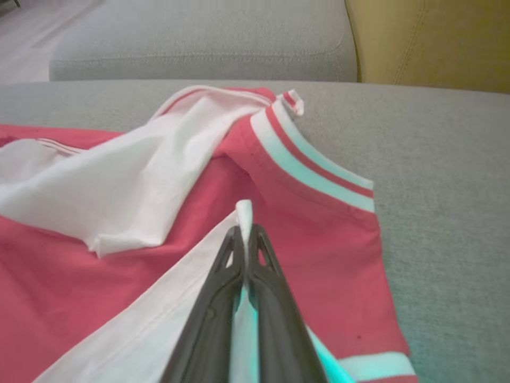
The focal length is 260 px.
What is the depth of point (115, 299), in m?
0.114
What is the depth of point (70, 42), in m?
0.453
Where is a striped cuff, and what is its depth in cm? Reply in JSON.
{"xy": [312, 165], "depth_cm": 12.0}
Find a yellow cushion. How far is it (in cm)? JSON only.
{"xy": [465, 42], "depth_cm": 28.5}
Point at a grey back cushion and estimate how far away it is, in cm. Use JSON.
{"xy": [199, 36], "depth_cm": 40.7}
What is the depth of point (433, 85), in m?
0.331
